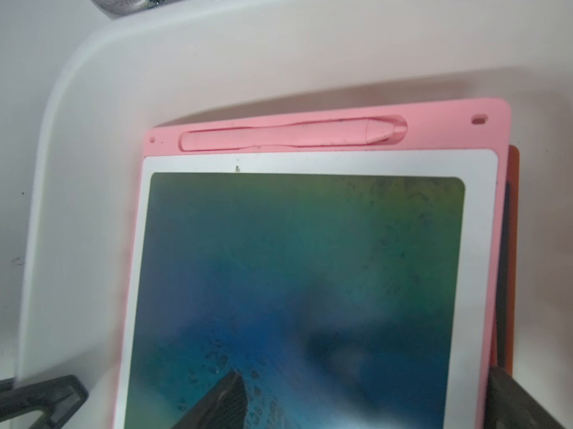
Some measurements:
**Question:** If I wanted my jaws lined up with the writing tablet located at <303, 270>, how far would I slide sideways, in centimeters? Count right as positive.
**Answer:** -1.0

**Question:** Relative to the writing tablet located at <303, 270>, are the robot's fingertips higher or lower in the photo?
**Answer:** lower

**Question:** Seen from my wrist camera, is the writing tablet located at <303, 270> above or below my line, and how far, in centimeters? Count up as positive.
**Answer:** 2.5

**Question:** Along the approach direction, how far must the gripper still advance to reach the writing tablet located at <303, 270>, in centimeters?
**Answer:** 2.3

